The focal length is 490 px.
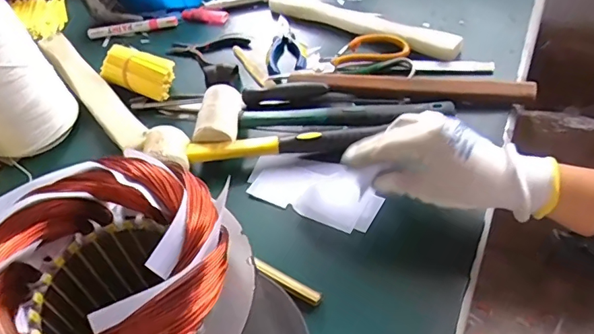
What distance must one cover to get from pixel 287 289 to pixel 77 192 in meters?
0.20

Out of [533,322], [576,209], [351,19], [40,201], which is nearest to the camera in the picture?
[40,201]

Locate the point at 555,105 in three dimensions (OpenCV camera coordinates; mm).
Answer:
(738, -176, 1389)

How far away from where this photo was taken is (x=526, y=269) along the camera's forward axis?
122.4cm

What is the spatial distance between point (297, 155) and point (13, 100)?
12.92 inches

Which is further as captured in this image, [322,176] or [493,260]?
[493,260]

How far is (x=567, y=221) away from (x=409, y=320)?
154mm

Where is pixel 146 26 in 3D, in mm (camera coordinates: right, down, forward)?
(-240, -224, 775)

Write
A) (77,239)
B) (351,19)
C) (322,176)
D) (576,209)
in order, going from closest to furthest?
(77,239)
(576,209)
(322,176)
(351,19)

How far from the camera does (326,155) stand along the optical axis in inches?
20.60

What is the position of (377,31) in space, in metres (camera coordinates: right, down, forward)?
(0.110, -0.185, 0.666)

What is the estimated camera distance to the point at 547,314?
4.004 ft

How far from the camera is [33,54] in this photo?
57.4 centimetres

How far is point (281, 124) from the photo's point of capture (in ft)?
1.83

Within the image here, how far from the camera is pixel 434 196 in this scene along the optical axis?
1.384 feet

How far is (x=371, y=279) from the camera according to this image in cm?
43.4

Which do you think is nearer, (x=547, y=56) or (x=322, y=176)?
(x=322, y=176)

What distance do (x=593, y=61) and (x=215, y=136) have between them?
3.702 feet

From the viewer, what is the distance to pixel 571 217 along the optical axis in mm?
395

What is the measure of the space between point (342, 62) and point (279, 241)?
10.97 inches

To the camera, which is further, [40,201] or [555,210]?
[555,210]

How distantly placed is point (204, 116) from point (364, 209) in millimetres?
207

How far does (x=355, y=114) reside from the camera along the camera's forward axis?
0.55m
